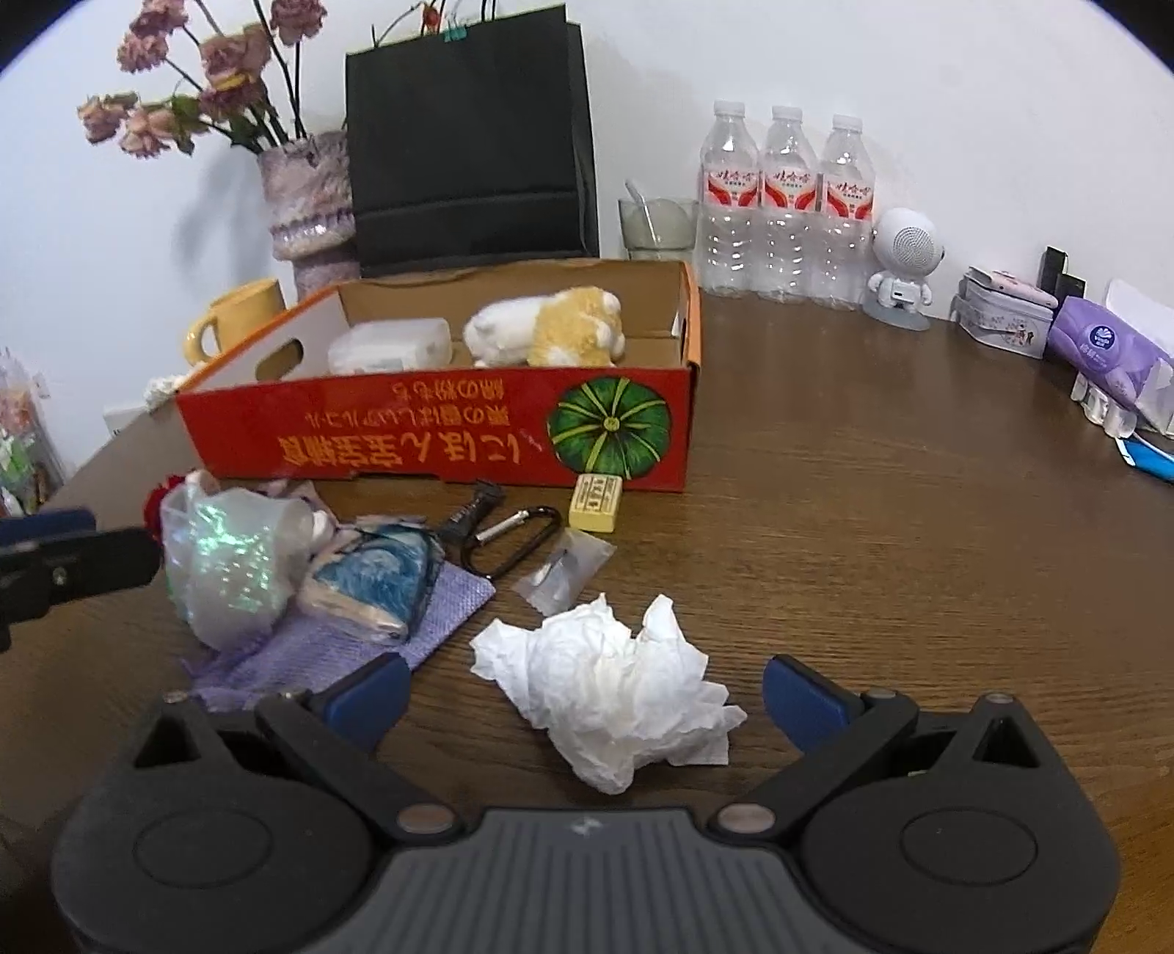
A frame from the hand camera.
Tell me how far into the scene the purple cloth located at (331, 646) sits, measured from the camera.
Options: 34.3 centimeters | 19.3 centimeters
19.3 centimeters

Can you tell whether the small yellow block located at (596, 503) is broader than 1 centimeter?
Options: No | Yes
Yes

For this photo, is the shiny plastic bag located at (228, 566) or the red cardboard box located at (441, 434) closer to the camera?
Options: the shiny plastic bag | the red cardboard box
the shiny plastic bag

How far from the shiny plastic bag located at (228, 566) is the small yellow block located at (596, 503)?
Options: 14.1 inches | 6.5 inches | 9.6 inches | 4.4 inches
6.5 inches

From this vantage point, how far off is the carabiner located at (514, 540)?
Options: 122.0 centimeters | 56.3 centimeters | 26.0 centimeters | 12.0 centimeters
26.0 centimeters

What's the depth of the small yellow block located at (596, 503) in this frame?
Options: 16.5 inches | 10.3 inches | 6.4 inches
10.3 inches

